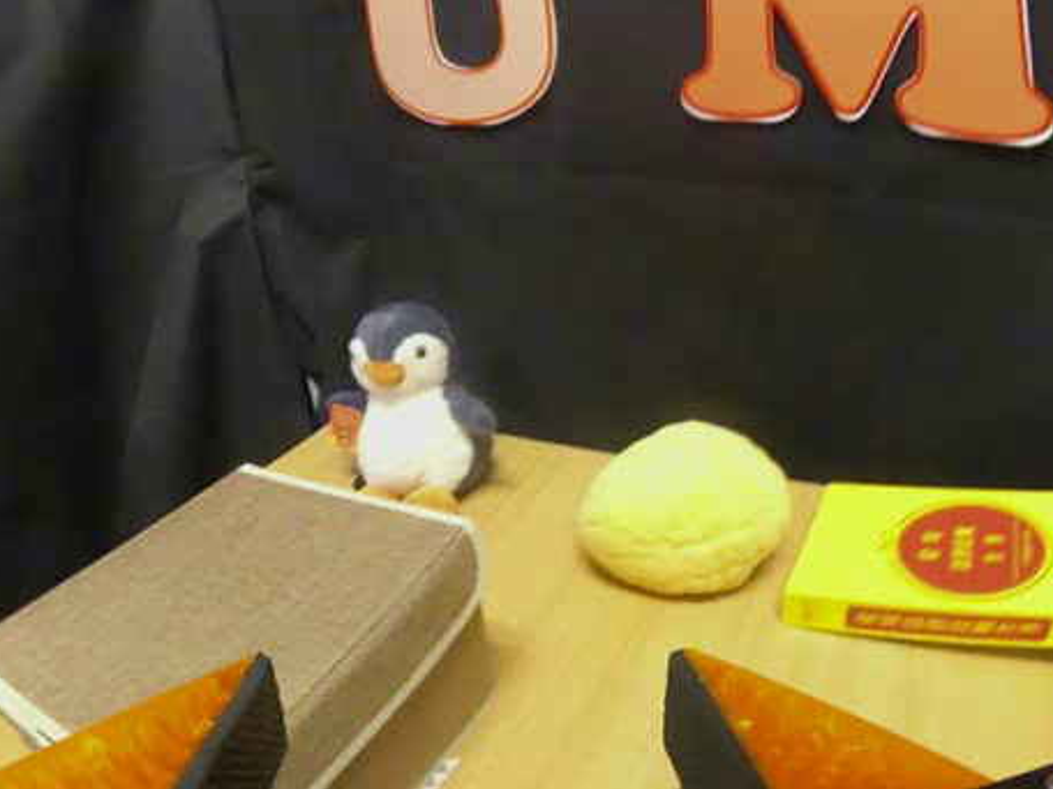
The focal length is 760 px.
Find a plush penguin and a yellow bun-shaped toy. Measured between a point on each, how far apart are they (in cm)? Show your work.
Plush penguin: pixel (412, 402), depth ≈ 72.1 cm
Yellow bun-shaped toy: pixel (686, 506), depth ≈ 56.4 cm
Gap across the image ≈ 24.1 cm
Depth gap = 72.1 − 56.4 = 15.7 cm
Total distance = √(gap across the image² + depth gap²) = √(24.1² + 15.7²) = 28.8 cm
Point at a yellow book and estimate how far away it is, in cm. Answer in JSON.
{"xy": [954, 568], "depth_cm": 49.4}
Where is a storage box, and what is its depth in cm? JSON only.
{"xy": [266, 605], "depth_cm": 37.8}
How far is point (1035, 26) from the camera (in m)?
0.500
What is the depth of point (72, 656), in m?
0.334
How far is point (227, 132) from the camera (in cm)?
105.0
